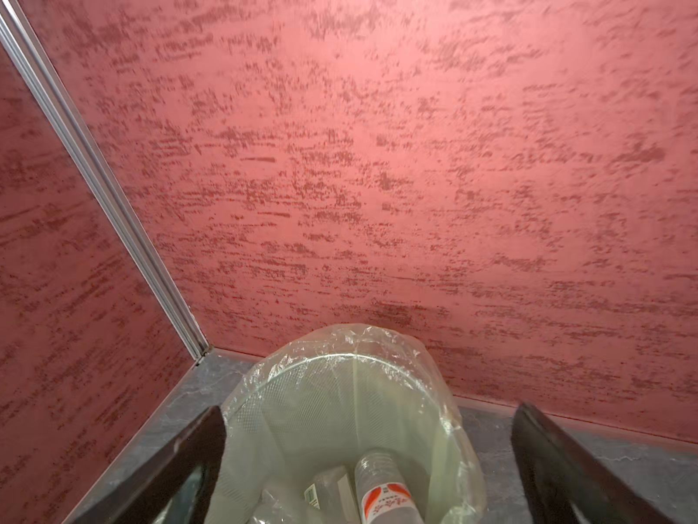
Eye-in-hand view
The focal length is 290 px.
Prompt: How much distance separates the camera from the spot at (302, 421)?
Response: 399 millimeters

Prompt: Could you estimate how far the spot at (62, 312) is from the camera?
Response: 566 millimeters

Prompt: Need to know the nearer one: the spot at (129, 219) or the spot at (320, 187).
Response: The spot at (320, 187)

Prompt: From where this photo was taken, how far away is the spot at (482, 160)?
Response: 346 millimeters

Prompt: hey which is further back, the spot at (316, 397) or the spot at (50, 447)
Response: The spot at (50, 447)

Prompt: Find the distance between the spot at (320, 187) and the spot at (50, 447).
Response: 658 millimeters

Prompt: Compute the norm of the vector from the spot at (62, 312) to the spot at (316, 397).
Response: 514 millimeters

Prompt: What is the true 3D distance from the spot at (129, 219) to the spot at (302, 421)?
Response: 538 millimeters

